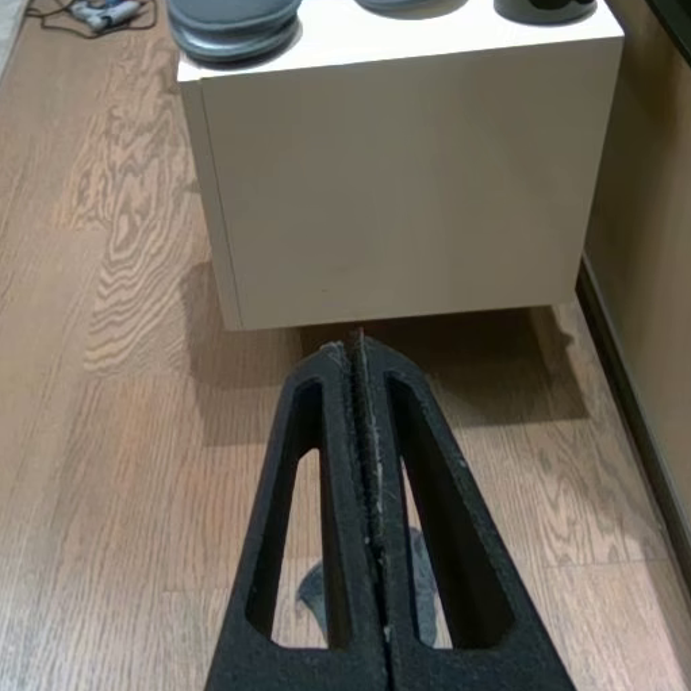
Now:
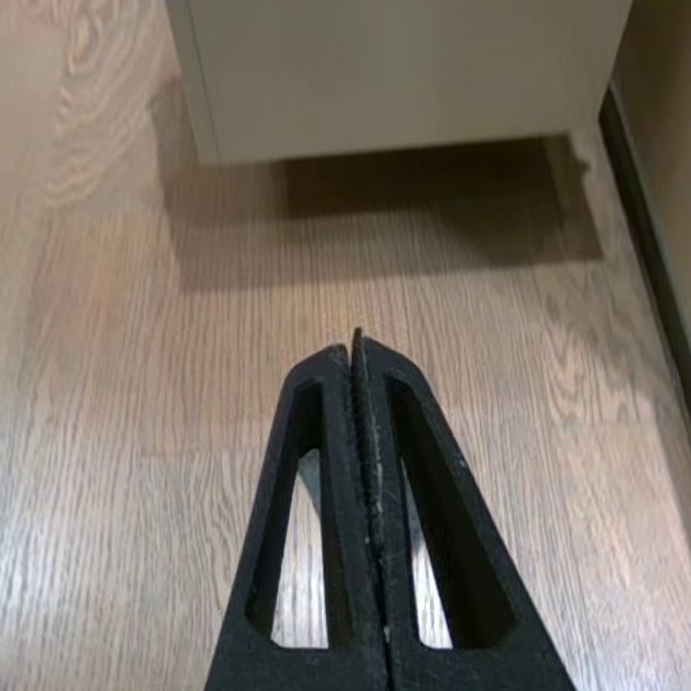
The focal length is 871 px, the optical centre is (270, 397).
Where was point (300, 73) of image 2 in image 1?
[313, 253]
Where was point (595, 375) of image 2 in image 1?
[586, 519]
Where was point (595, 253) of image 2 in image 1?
[581, 412]
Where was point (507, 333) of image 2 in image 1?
[503, 482]
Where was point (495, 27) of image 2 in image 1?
[479, 216]
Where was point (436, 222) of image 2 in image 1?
[435, 385]
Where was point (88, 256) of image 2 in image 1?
[120, 413]
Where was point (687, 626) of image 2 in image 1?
out of view
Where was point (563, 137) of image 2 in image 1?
[547, 310]
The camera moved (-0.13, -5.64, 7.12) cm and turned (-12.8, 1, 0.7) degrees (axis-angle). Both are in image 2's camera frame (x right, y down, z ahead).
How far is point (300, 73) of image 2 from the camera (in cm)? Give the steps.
Same point in image 1: (313, 253)
Lens distortion: small
Without the rotation = (313, 253) rotated by (12.8, -1, -0.7) degrees = (297, 41)
Shift in y = 41 - 73 = -32 px
Pixels from centre = 41 - 397 = -356 px
Depth = (focal length * move down - pixels from centre * move ahead) / shift = (871 * (-5.64) - (-356) * 7.12) / (-32) = (-4912.44 - (-2534.72)) / (-32) = -2377.72 / (-32) = 74.3 cm
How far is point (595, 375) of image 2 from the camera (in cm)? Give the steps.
Same point in image 1: (586, 519)
Lens distortion: small
Without the rotation = (586, 519) rotated by (12.8, -1, -0.7) degrees = (567, 320)
Shift in y = 320 - 375 = -55 px
Pixels from centre = 320 - 397 = -77 px
Depth = (focal length * move down - pixels from centre * move ahead) / shift = (871 * (-5.64) - (-77) * 7.12) / (-55) = (-4912.44 - (-548.24)) / (-55) = -4364.2 / (-55) = 79.3 cm
